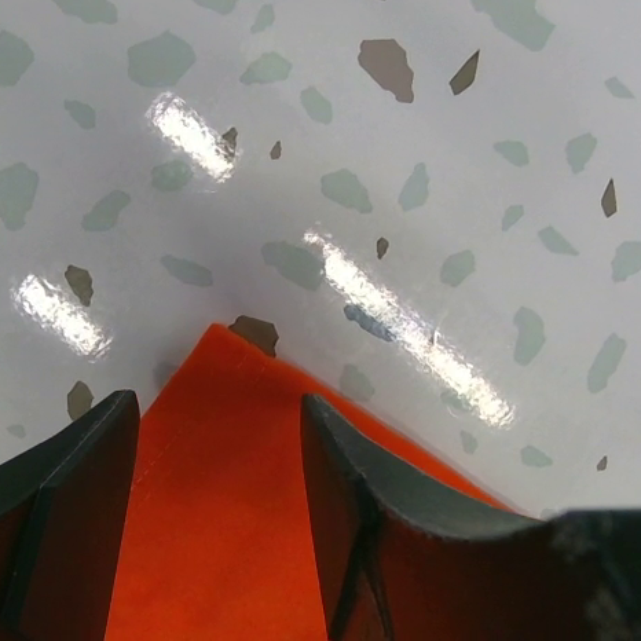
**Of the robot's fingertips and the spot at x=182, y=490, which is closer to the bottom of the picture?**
the spot at x=182, y=490

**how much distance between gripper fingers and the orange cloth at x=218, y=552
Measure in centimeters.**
6.3

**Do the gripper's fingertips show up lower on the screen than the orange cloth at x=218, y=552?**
no

